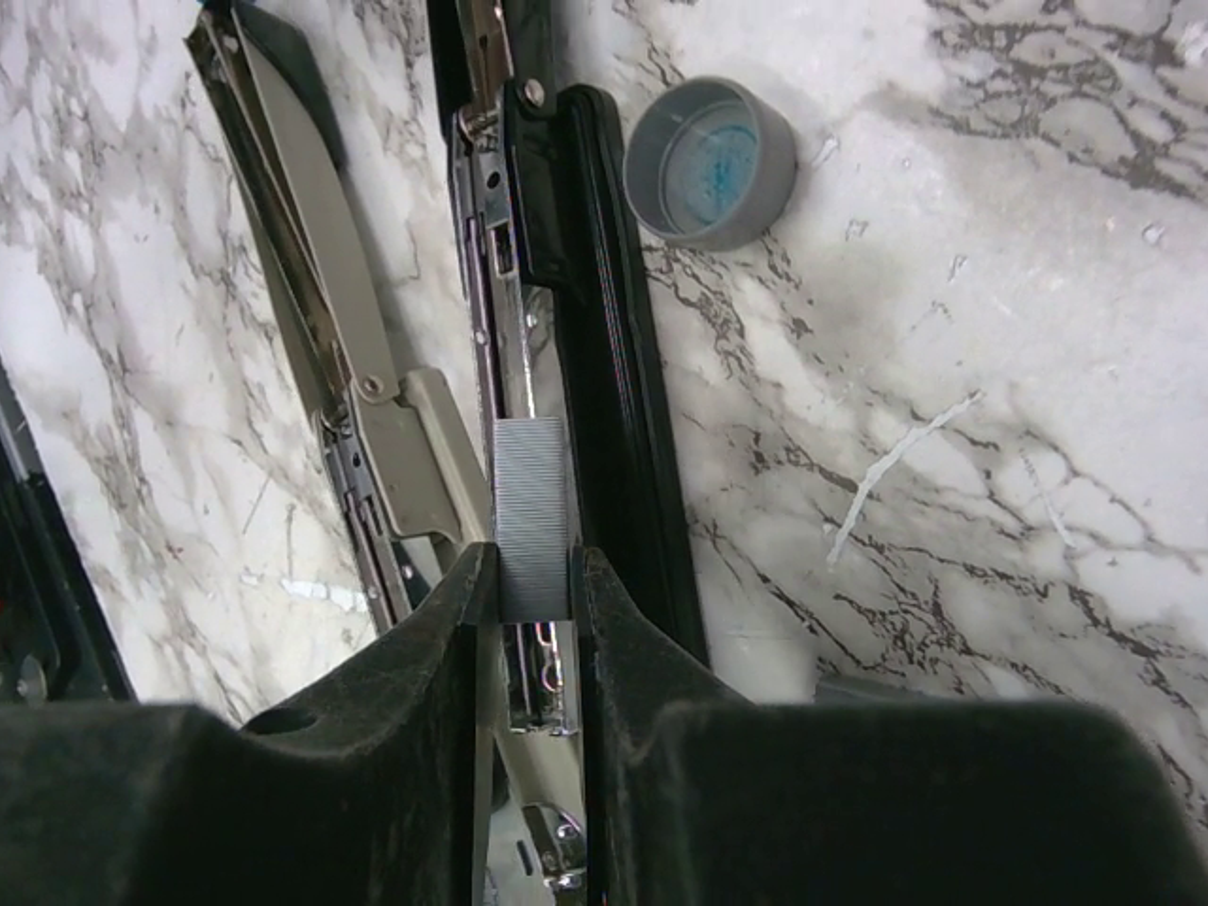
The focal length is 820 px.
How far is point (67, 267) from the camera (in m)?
0.388
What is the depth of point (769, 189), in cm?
16.0
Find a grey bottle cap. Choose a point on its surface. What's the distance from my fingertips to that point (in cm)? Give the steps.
Where the fingertips would meet: at (542, 561), depth ≈ 14.9 cm
Grey bottle cap: at (708, 165), depth ≈ 17.6 cm
Forward = object depth − fingertip depth = 17.6 − 14.9 = 2.7 cm
Right of the fingertips ≈ 3.5 cm
Down from the fingertips ≈ -8.2 cm
Total distance = √(forward² + right² + down²) = √(2.7² + 3.5² + (-8.2)²) = 9.3 cm
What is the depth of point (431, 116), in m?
0.231
